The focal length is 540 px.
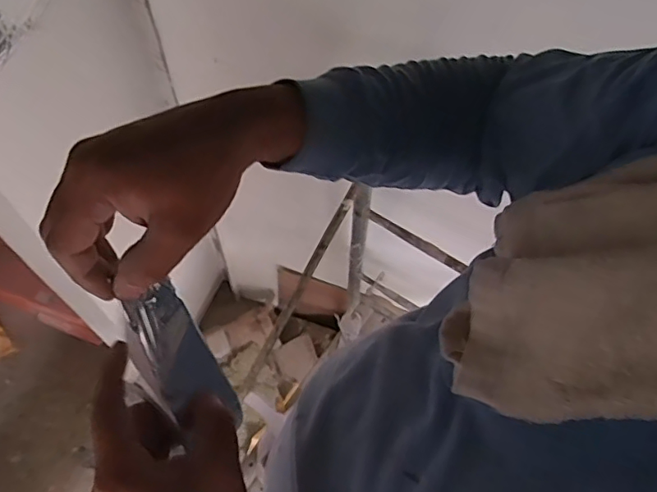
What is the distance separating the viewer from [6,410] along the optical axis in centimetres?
204.9

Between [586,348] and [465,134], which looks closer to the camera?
[586,348]

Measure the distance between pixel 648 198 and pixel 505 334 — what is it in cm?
8.4

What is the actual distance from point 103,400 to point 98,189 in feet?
0.418

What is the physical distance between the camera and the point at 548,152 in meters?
0.341

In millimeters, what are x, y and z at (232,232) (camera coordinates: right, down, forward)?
(-324, -46, 1820)

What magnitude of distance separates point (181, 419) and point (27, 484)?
2029 millimetres

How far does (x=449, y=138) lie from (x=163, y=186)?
0.202m

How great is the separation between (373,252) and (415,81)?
1304mm

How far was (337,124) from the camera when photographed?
0.350 metres

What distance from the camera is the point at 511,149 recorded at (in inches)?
14.26

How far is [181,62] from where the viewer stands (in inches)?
47.28

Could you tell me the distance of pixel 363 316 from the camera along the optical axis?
4.833ft

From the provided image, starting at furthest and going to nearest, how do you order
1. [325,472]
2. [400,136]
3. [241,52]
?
[241,52] > [400,136] > [325,472]

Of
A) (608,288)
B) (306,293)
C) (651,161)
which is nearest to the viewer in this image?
(608,288)

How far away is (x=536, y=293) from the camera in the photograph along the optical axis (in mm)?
236

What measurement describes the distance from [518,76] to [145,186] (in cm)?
26.1

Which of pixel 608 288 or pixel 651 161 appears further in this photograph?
pixel 651 161

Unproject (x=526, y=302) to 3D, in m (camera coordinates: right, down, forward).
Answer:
(0.088, 0.025, 0.240)

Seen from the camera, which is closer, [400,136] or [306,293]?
[400,136]

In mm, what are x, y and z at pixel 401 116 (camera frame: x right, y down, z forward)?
(49, -88, 365)

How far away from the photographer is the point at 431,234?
1.196 metres

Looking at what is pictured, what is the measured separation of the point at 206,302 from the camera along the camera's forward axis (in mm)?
2273
